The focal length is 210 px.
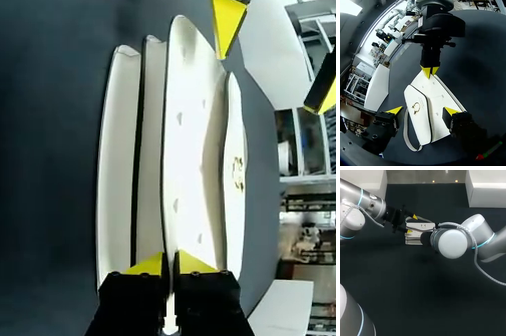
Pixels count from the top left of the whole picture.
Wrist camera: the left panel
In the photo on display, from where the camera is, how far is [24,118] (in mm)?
95

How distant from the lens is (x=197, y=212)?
12.8cm

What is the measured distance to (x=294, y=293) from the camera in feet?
1.48

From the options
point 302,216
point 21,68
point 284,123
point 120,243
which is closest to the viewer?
point 21,68

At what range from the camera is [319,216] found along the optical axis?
111.52 inches

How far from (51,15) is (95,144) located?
0.333 ft

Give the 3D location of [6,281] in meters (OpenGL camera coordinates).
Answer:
(-0.087, -0.060, -0.077)

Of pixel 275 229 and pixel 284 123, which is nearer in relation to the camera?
pixel 275 229

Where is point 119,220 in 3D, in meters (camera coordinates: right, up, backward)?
(-0.032, -0.034, -0.134)

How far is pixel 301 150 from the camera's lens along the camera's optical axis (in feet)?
7.09

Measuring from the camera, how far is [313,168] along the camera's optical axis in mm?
2068

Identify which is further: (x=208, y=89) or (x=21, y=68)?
(x=208, y=89)

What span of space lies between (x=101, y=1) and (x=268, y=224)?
1.796 ft

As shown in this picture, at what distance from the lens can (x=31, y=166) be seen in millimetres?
99

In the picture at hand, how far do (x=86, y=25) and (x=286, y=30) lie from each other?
0.43 m

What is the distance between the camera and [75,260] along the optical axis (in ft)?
0.37

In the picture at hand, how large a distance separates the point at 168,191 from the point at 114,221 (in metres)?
0.05

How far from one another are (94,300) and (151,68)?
156 millimetres

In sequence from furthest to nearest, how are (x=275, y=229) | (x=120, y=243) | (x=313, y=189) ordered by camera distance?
(x=313, y=189) > (x=275, y=229) > (x=120, y=243)

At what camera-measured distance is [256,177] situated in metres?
0.41

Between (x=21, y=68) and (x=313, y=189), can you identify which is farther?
(x=313, y=189)

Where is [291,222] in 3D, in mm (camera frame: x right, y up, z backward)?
(2145, -953, -3154)

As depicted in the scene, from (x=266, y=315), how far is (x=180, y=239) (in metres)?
0.45
